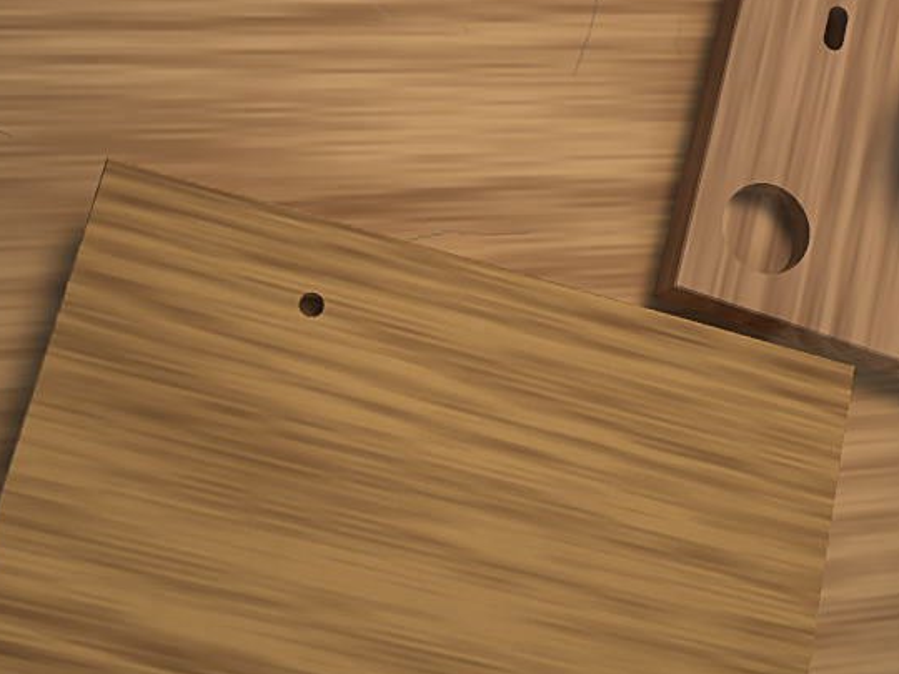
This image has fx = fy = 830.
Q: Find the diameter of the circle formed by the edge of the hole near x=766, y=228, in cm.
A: 2 centimeters.
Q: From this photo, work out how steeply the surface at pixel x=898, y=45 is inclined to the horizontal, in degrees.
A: 0 degrees.
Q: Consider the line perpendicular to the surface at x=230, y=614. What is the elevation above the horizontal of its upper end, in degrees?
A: 90 degrees.
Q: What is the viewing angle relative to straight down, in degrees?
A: 15 degrees.
